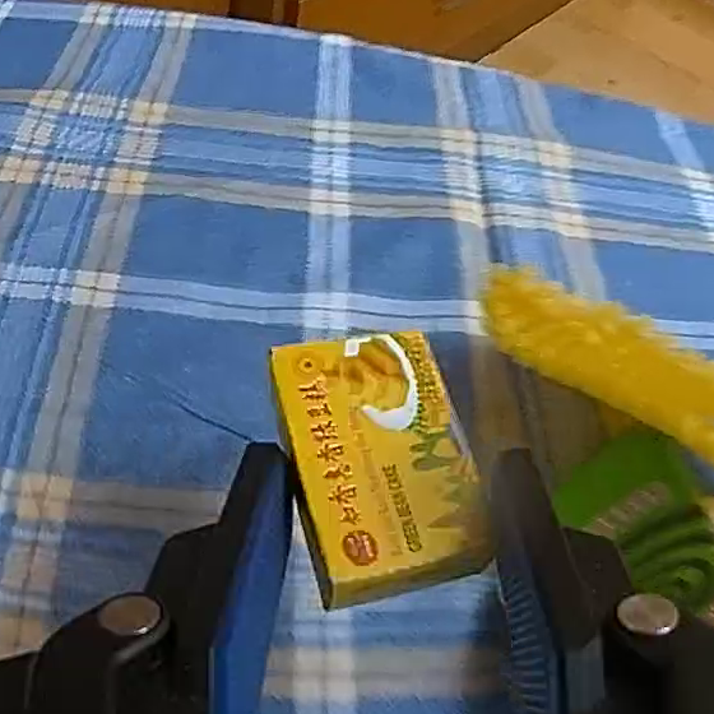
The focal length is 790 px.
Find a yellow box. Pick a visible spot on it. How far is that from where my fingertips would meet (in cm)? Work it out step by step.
Where the fingertips would meet: pixel (397, 471), depth ≈ 13.1 cm
Yellow box: pixel (381, 464), depth ≈ 11.4 cm
Forward = object depth - fingertip depth = 11.4 - 13.1 = -1.7 cm
Right of the fingertips ≈ -0.2 cm
Down from the fingertips ≈ -0.5 cm
Total distance = √(forward² + right² + down²) = √((-1.7)² + (-0.2)² + (-0.5)²) = 1.8 cm
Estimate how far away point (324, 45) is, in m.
0.324
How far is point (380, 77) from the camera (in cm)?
31.6
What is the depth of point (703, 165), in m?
0.322
